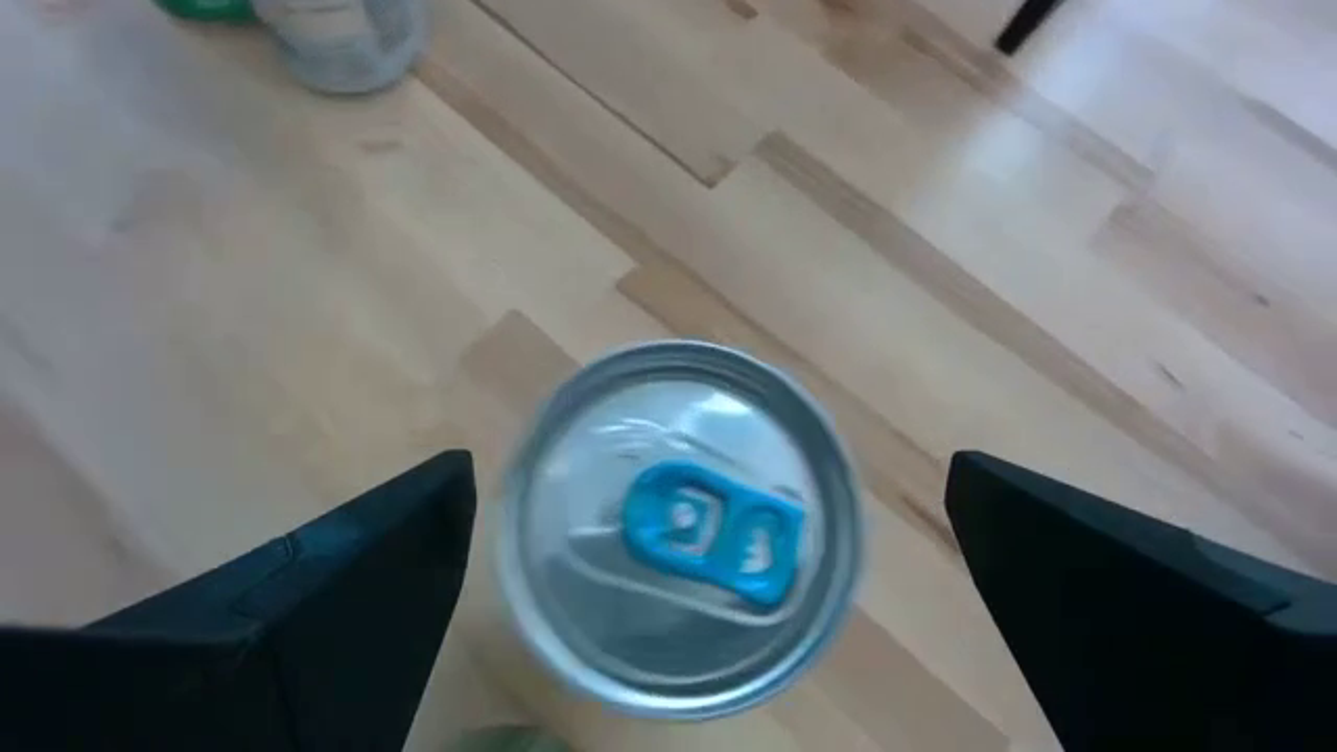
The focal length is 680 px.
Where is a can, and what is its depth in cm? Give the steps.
Pixel: (679, 531)
Edge pixels: (598, 698), (764, 365)
Size in the image = √((764 - 598)² + (698 - 365)²) = 372 px
True size ≈ 5.1 cm
Depth = focal length × true size / size in the image = 680 × 5.1 / 372 = 9.3 cm
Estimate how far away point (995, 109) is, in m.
0.297
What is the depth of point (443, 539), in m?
0.092
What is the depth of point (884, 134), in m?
0.287
